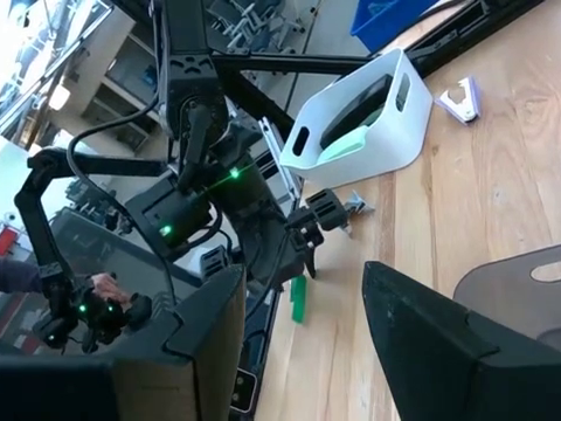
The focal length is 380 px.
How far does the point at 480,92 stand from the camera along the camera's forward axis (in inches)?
17.55

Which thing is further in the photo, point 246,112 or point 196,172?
point 246,112

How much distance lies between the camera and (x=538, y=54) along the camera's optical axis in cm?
41.2

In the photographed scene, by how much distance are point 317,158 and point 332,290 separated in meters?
0.224

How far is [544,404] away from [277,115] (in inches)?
25.07

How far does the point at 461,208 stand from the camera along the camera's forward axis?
1.237 ft

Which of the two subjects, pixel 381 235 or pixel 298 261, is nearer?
pixel 298 261

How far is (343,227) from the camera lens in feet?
1.546

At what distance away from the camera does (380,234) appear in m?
0.444

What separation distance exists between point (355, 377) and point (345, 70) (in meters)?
0.422

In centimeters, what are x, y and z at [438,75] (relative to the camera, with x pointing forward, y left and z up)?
(52.7, -21.8, 18.6)

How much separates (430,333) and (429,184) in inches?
15.24

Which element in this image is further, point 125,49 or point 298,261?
point 125,49

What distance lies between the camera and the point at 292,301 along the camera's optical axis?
1.583 ft

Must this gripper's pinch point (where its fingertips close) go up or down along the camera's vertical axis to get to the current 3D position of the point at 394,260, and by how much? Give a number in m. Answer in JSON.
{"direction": "down", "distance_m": 0.034}

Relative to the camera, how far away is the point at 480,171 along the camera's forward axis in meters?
0.384

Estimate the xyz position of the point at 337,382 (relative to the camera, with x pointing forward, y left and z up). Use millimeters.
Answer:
(373, -56, -171)

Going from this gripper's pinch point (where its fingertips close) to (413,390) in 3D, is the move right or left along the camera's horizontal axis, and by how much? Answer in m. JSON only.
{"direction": "right", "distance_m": 0.021}

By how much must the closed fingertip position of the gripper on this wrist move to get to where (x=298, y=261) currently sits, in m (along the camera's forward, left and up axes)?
(0.268, -0.011, -0.031)

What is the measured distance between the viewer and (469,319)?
0.071 metres

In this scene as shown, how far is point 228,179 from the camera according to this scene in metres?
0.365

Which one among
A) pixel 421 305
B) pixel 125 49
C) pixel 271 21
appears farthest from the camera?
pixel 125 49

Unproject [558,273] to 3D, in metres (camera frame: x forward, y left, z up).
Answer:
(0.226, -0.163, -0.037)

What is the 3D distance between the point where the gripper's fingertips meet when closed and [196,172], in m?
0.262

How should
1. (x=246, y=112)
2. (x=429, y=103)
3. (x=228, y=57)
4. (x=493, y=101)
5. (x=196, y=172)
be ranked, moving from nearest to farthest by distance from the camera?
(x=196, y=172)
(x=493, y=101)
(x=429, y=103)
(x=228, y=57)
(x=246, y=112)

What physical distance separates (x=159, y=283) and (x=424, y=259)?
3.291ft

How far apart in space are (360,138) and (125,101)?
4960 millimetres
